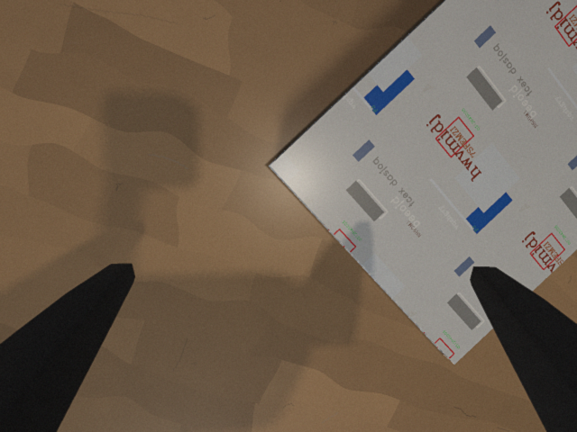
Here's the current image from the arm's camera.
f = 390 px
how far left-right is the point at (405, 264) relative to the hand right 6.0 centimetres
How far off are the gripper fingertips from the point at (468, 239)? 14.2 centimetres
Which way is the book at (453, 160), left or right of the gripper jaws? right
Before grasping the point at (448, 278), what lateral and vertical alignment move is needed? right 8.6 centimetres / down 6.5 centimetres
